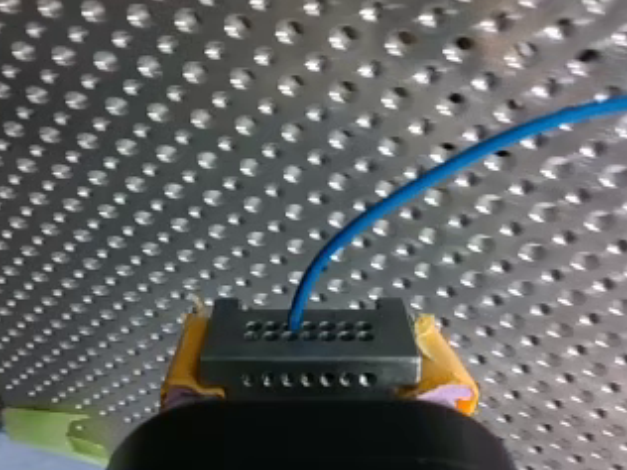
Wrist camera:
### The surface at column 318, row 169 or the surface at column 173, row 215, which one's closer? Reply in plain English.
The closer one is the surface at column 318, row 169.

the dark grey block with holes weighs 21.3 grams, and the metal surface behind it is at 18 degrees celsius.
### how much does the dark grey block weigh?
the dark grey block weighs 21.3 grams.

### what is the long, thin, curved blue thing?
cable

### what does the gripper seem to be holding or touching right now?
it seems to be holding a dark grey block with rows of small holes.

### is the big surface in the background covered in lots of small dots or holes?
yes, it has rows of them all over.

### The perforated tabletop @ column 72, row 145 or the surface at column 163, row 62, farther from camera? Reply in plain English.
I'd go with the perforated tabletop @ column 72, row 145.

